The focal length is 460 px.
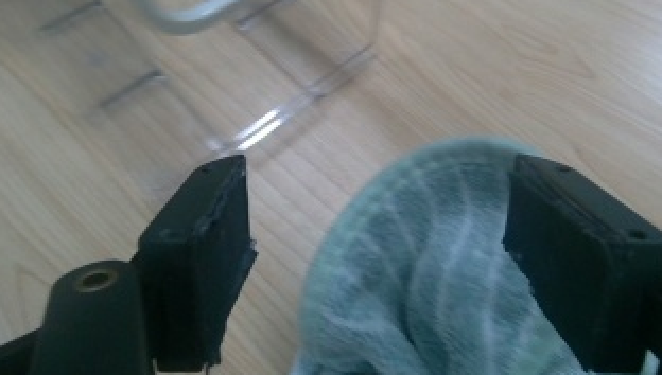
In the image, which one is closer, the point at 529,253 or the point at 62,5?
the point at 529,253

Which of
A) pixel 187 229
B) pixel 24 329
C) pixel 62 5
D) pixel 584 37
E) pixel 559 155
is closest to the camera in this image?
pixel 187 229

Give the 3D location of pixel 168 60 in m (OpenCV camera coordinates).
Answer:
(-0.096, -0.076, 0.270)

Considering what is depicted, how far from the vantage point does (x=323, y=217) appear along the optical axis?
0.224 meters

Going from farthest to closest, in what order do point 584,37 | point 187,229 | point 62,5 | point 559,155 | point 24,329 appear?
point 62,5 → point 584,37 → point 559,155 → point 24,329 → point 187,229

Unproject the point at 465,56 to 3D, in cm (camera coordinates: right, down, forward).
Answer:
(7.9, -7.8, 26.6)

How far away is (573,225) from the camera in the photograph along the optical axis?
74 millimetres

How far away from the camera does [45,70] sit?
26.9 centimetres

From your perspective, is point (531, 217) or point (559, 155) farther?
point (559, 155)

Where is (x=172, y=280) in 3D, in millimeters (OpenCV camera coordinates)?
(-23, 14, 69)

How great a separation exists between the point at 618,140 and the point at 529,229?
0.191m

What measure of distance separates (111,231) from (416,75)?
0.592ft

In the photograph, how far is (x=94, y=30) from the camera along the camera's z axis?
11.11 inches

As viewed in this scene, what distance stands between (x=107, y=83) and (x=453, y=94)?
7.77 inches

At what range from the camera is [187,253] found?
68 millimetres

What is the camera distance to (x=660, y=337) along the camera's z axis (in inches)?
2.61

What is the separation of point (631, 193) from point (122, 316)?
24.1 cm

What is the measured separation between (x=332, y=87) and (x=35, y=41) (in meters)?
0.187

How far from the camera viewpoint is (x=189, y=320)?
0.071 m

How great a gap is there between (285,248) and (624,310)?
163 mm

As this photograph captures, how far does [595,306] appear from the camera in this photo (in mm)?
70

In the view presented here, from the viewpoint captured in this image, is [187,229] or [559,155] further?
[559,155]

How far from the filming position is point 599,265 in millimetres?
69
